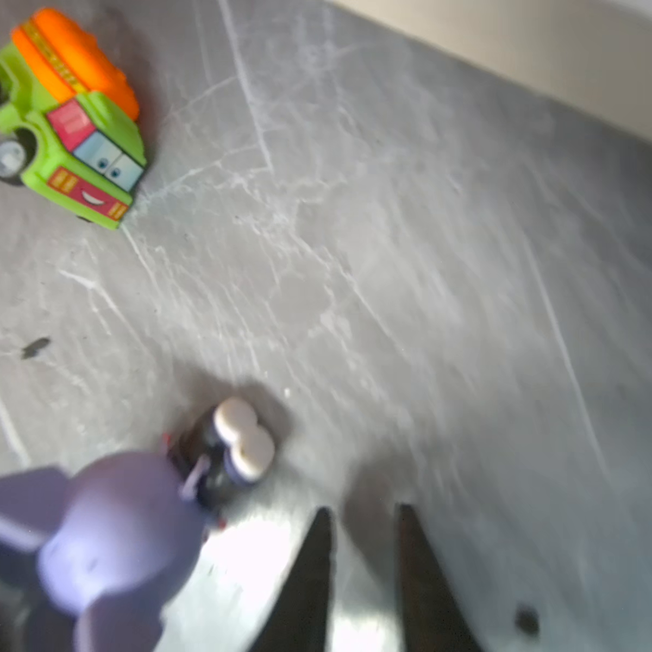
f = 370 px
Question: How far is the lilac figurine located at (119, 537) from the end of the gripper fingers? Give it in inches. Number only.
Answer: 2.1

